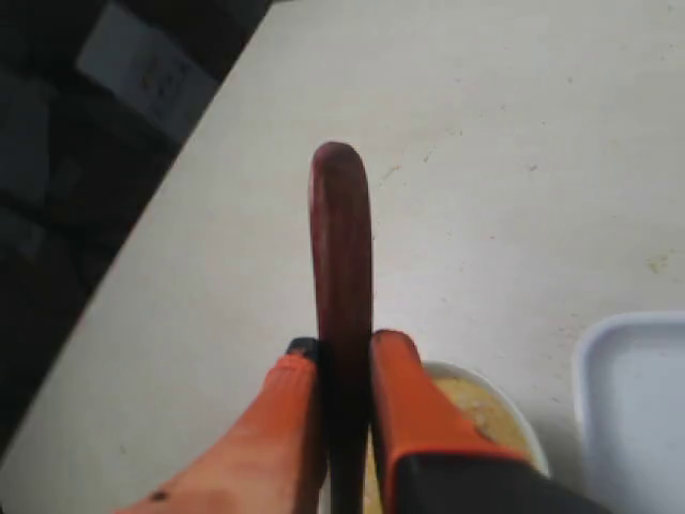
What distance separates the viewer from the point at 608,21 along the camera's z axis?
1.337 ft

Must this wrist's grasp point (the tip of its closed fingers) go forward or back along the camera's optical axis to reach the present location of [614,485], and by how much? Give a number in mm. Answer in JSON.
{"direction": "forward", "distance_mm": 137}

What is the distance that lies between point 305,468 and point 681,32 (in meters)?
0.414

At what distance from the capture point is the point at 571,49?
1.359ft

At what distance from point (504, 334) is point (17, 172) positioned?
53.24 inches

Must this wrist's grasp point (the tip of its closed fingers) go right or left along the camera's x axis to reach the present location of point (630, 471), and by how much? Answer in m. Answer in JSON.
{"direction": "right", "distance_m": 0.139}

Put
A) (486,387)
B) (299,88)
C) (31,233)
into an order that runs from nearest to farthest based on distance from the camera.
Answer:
(486,387)
(299,88)
(31,233)

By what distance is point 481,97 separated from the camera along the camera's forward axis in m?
0.441

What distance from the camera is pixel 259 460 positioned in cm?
7.1

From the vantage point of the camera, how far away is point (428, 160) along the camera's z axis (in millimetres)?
440

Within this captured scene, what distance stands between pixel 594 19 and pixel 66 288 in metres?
1.366

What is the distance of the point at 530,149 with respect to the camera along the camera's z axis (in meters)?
0.387

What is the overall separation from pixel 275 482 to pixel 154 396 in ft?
1.581

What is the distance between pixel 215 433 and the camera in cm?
43.3

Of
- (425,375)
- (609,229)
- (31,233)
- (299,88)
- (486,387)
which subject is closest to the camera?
(425,375)

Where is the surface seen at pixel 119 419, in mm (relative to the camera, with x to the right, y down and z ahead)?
(-216, 180, 518)

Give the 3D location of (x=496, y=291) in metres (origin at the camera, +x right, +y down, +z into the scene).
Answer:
(0.102, 0.038, 0.347)

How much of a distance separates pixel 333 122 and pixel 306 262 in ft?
0.532

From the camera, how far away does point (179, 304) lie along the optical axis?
0.545m

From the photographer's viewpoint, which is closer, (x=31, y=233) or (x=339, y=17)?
(x=339, y=17)

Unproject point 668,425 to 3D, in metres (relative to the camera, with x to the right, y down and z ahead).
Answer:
(0.158, 0.093, 0.258)

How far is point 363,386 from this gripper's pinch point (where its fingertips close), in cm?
1.2

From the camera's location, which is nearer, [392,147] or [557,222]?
[557,222]

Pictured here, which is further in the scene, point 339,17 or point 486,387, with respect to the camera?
point 339,17

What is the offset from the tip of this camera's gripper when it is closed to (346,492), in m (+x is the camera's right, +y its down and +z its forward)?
(0.000, 0.024, -0.002)

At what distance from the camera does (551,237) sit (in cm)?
34.4

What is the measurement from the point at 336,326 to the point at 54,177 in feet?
4.789
